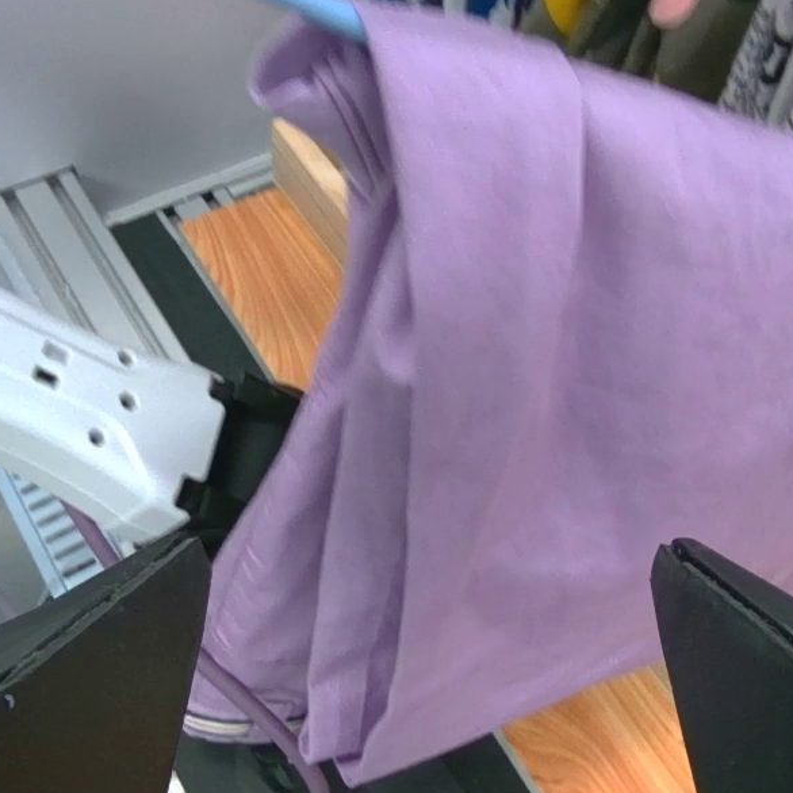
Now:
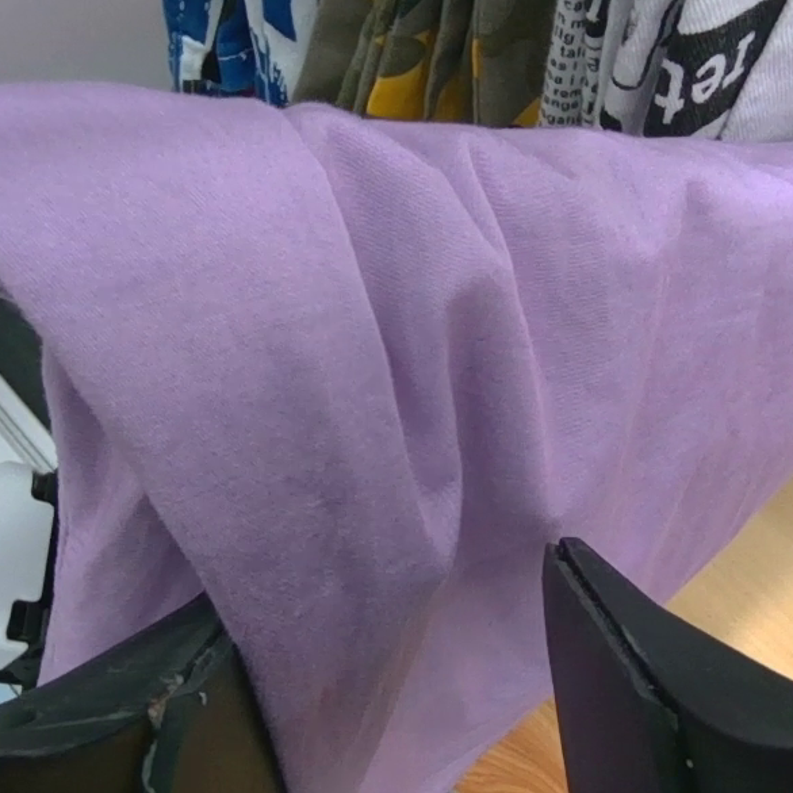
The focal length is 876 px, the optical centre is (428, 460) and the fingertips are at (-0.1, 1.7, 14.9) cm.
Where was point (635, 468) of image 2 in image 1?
[757, 405]
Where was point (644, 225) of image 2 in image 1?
out of view
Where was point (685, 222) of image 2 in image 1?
out of view
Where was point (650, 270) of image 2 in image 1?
out of view
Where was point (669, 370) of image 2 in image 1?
out of view
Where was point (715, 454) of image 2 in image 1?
out of view
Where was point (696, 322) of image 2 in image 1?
out of view
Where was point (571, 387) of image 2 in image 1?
[726, 311]
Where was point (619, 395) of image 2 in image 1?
[757, 332]
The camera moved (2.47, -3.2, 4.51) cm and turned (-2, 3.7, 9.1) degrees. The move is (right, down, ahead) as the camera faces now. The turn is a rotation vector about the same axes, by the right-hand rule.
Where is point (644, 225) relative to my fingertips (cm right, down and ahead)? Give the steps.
In image 1: out of view, so can't triangulate
Depth by eye ≈ 14.9 cm
Right of the camera = (x − centre x) × depth / focal length = (644 − 428) × 14.9 / 876 = 3.7 cm
Down from the camera = (y − centre y) × depth / focal length = (225 − 460) × 14.9 / 876 = -4.0 cm
From the fingertips = (right, down, depth) − fingertips = (3.7, -4.0, 14.9) − (-0.1, 1.7, 14.9) = (3.8, -5.7, 0.0) cm
Between the fingers? no
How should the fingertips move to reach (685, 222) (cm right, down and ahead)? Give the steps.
In image 1: out of view, so can't triangulate
Depth by eye ≈ 16.0 cm
Right of the camera = (x − centre x) × depth / focal length = (685 − 428) × 16.0 / 876 = 4.7 cm
Down from the camera = (y − centre y) × depth / focal length = (222 − 460) × 16.0 / 876 = -4.3 cm
From the fingertips = (right, down, depth) − fingertips = (4.7, -4.3, 16.0) − (-0.1, 1.7, 14.9) = (4.8, -6.0, 1.1) cm
Between the fingers? no
